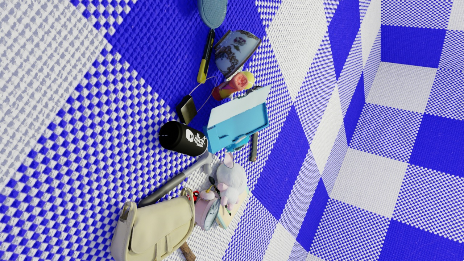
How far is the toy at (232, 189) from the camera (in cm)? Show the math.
Edges: (234, 163), (234, 204)
Physical span across the line of sight ~ 14.9 cm
Span in pixels = 204 - 163 = 41 px
Focal length ~ 330 px
Distance = focal length * physical span / span in pixels = 330 * 14.9 / 41 = 119.9 cm
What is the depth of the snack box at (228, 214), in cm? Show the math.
Edges: (247, 187), (220, 227)
Physical span across the line of sight ~ 19.0 cm
Span in pixels = sqrt((247 - 220)**2 + (227 - 187)**2) = 48 px
Distance = focal length * physical span / span in pixels = 330 * 19.0 / 48 = 130.6 cm
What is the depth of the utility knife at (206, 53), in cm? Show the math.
Edges: (211, 29), (200, 83)
Physical span across the line of sight ~ 16.5 cm
Span in pixels = sqrt((211 - 200)**2 + (83 - 29)**2) = 55 px
Distance = focal length * physical span / span in pixels = 330 * 16.5 / 55 = 99.0 cm
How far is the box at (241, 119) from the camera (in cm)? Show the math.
Edges: (270, 85), (209, 152)
Physical span across the line of sight ~ 28.6 cm
Span in pixels = sqrt((270 - 209)**2 + (152 - 85)**2) = 91 px
Distance = focal length * physical span / span in pixels = 330 * 28.6 / 91 = 103.7 cm
